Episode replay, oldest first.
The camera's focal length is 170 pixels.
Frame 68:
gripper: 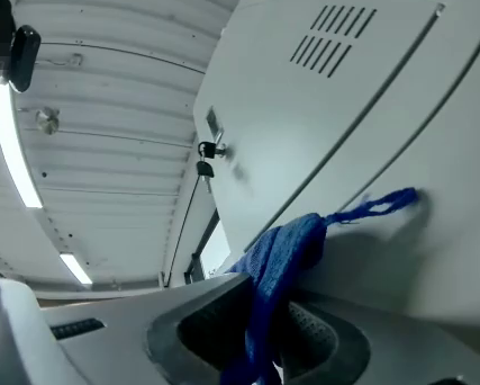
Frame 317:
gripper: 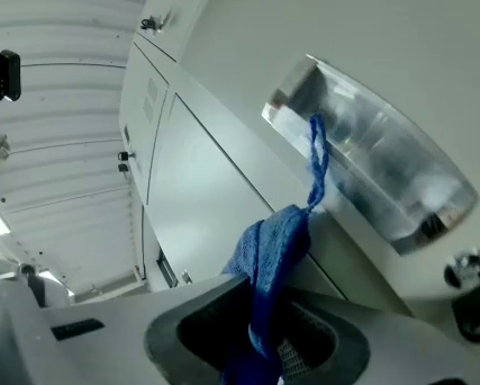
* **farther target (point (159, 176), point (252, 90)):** Point (159, 176).
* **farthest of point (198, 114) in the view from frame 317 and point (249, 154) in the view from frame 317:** Point (198, 114) in the view from frame 317.
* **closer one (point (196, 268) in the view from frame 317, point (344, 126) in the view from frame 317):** Point (344, 126) in the view from frame 317.
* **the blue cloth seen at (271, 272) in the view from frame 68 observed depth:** 8.1 cm.
